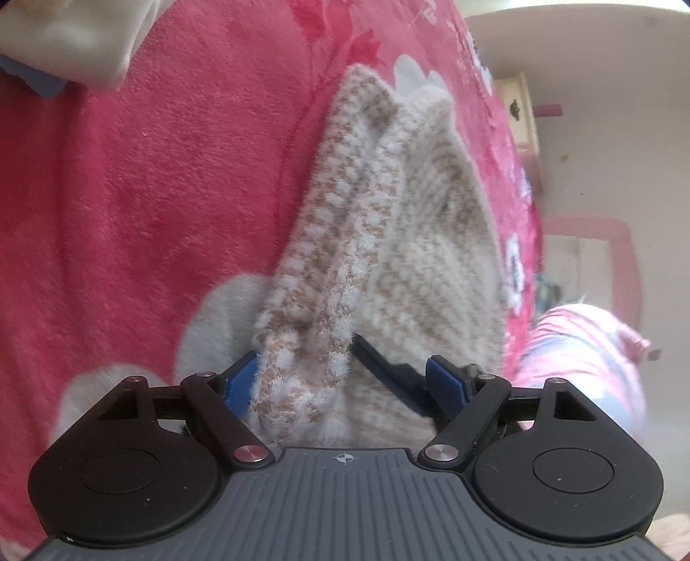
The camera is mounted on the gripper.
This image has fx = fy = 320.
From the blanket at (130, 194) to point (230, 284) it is 62 millimetres.
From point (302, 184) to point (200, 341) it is 103 millimetres.
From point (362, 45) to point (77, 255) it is 267 millimetres.
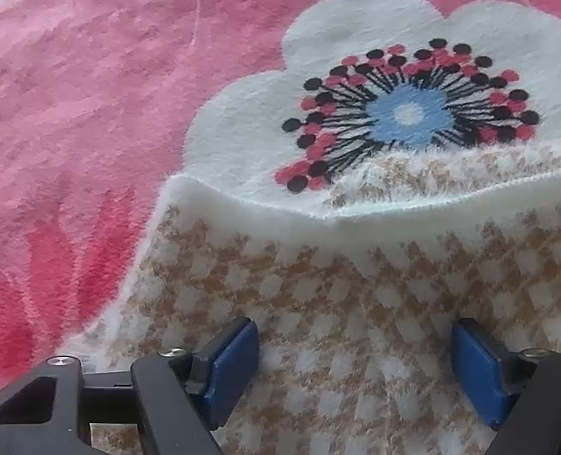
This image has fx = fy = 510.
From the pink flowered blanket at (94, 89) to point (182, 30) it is 76 millimetres.
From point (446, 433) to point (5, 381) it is 213 millimetres.
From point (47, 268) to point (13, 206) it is 68 millimetres.
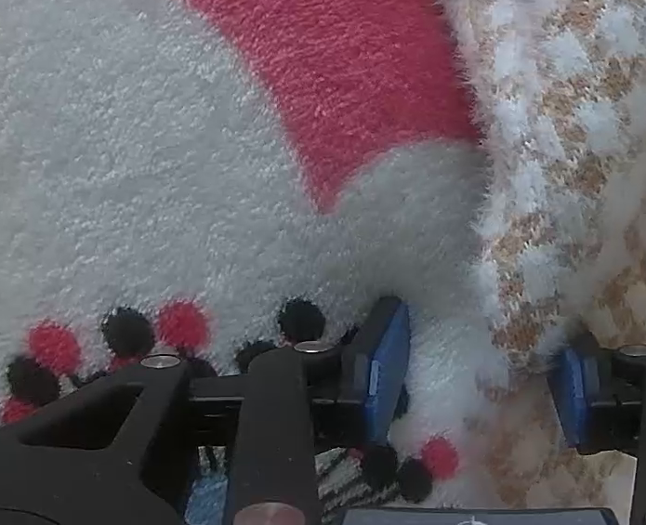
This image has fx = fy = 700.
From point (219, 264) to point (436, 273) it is 47 millimetres.
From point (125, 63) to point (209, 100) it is 18 millimetres.
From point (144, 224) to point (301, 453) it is 61 millimetres.
